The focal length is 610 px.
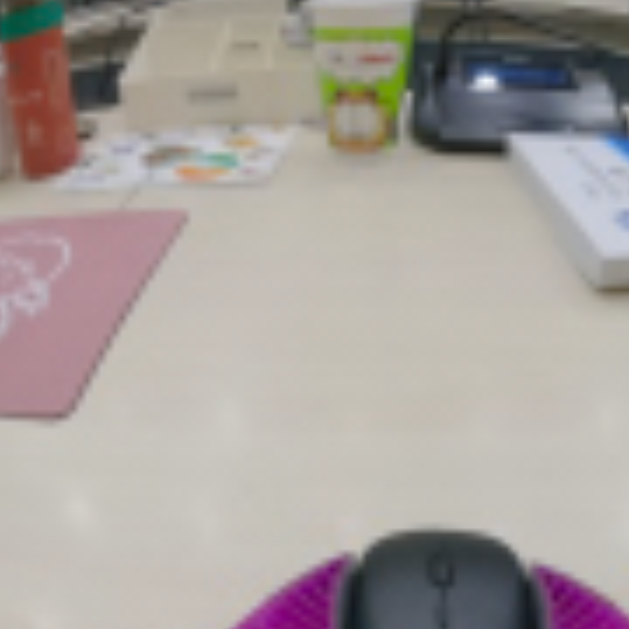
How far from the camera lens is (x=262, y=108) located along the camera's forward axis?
0.588 metres

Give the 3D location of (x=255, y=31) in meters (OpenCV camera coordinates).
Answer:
(-0.076, -0.304, 0.613)

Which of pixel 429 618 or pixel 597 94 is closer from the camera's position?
pixel 429 618

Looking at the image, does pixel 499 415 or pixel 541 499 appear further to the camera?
pixel 499 415

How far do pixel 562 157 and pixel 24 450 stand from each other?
0.411 m

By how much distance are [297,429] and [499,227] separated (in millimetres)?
216

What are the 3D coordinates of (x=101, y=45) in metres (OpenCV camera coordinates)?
(-0.664, -0.782, 1.604)

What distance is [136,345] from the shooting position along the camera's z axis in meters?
0.318

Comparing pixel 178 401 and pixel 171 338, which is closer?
pixel 178 401

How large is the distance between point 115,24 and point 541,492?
69.27 inches

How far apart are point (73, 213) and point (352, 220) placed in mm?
232

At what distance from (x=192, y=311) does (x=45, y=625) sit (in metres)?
0.193

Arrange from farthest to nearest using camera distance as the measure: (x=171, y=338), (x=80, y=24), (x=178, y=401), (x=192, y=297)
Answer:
(x=80, y=24), (x=192, y=297), (x=171, y=338), (x=178, y=401)

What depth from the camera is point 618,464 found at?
0.224 metres

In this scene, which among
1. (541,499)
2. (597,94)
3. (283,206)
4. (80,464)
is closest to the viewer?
(541,499)

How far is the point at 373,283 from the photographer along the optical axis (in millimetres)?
348

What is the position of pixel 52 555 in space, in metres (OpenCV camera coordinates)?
(-0.109, 0.092, 0.214)

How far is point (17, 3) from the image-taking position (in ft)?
1.476

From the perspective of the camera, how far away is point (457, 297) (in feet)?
1.082

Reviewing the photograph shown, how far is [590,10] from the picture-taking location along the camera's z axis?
135.9 cm

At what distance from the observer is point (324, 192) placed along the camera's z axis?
452 mm

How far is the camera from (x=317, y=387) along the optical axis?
11.04 inches

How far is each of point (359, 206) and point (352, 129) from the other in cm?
8.5
